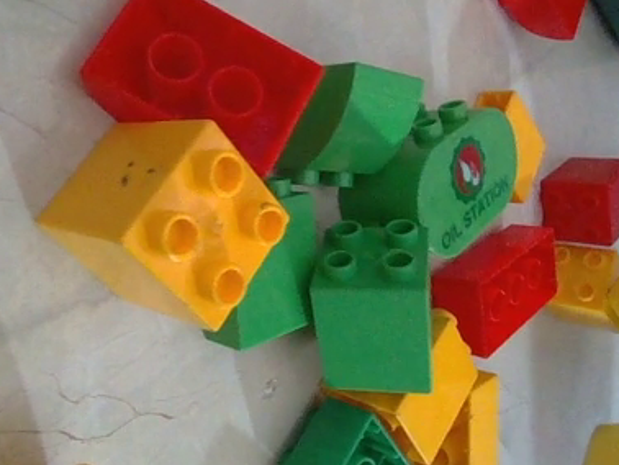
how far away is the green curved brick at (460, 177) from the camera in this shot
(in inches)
~8.3 inches
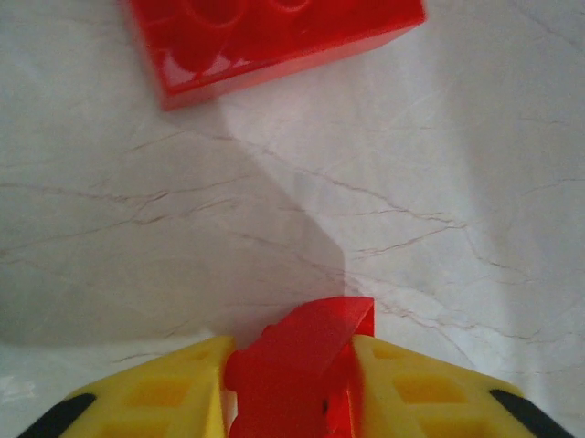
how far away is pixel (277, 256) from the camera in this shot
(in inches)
~4.0 inches
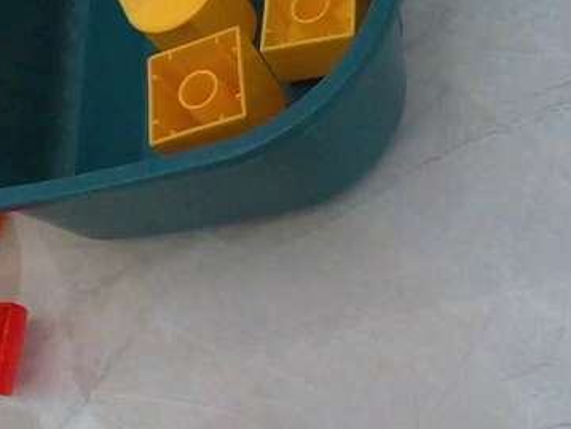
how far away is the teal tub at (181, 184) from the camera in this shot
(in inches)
~6.6 inches
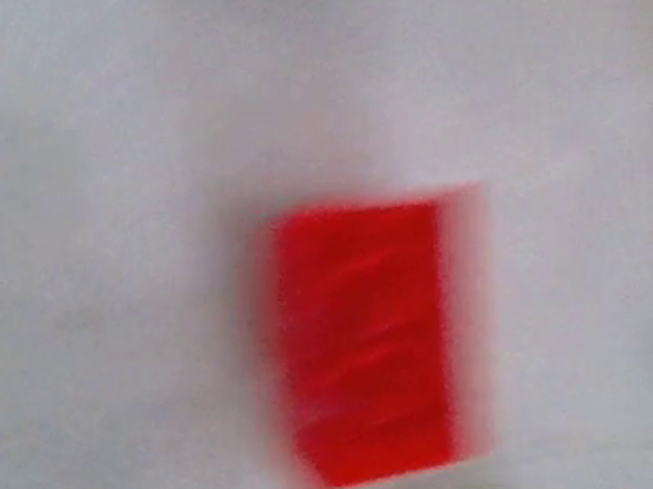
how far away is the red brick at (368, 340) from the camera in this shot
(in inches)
~5.6 inches
